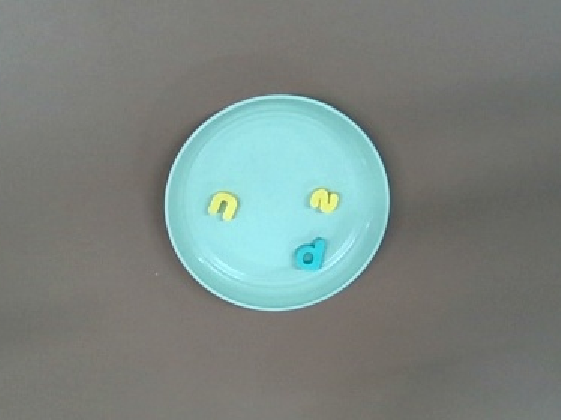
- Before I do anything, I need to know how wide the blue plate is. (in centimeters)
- Best guess: 19.8 cm.
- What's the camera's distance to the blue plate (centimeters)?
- I'd estimate 52.9 cm.
